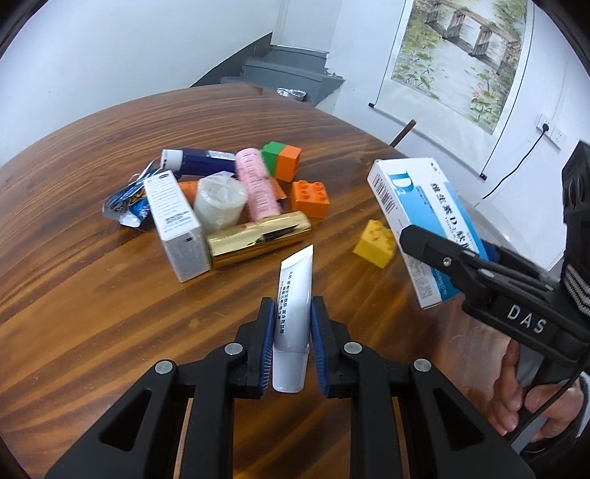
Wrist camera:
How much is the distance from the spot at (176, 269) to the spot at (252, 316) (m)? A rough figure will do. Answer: 0.08 m
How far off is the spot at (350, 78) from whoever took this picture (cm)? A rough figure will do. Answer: 130 cm
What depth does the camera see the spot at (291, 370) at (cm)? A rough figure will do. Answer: 10 cm
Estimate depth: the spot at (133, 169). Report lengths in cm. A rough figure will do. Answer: 29 cm
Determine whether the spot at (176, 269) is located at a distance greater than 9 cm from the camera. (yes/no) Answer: yes
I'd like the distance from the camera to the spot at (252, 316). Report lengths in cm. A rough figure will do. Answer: 18 cm
